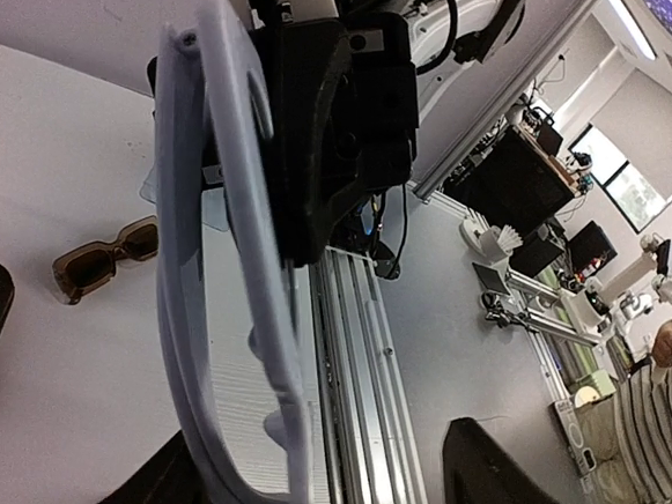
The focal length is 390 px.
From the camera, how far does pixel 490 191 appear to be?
204.8 centimetres

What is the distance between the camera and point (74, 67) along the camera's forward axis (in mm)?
571

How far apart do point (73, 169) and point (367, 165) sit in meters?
0.45

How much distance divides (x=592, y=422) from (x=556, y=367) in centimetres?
22.1

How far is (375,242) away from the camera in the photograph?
2.196 ft

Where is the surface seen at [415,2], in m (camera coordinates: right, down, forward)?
(0.071, -0.216, 0.291)

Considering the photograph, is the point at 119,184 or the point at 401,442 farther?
the point at 119,184

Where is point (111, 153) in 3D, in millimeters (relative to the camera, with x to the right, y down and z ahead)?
(-315, -138, 480)

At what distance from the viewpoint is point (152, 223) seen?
41.1cm

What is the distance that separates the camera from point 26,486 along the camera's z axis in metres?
0.20

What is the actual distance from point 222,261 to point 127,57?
446 mm

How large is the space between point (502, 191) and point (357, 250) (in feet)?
5.44

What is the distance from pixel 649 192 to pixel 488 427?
16.327 ft

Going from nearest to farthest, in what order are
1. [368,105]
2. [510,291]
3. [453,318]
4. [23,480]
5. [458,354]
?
[368,105]
[23,480]
[458,354]
[453,318]
[510,291]

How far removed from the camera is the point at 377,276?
622 mm

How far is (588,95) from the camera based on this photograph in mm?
4156

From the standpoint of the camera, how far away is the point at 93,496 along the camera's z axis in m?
0.23

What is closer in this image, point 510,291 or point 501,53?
point 501,53

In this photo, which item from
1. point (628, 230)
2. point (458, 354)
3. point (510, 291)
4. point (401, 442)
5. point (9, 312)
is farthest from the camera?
point (628, 230)

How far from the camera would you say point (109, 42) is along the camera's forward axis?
0.56 m

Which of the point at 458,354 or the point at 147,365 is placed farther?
the point at 458,354

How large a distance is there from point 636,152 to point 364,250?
5115 millimetres

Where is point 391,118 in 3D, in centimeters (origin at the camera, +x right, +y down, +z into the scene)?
(2.2, -5.3, 15.1)
